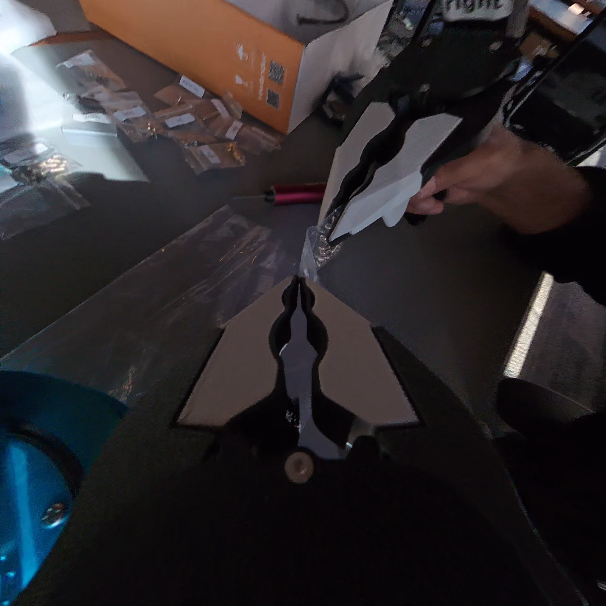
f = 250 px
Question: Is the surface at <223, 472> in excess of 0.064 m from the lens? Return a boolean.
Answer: false

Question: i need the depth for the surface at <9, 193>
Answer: approximately 19.1 cm

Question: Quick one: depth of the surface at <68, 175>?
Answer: approximately 21.6 cm

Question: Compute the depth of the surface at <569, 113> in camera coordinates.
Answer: approximately 142.9 cm

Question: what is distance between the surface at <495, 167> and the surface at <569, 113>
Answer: approximately 204.8 cm

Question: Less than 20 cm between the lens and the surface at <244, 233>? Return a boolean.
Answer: false

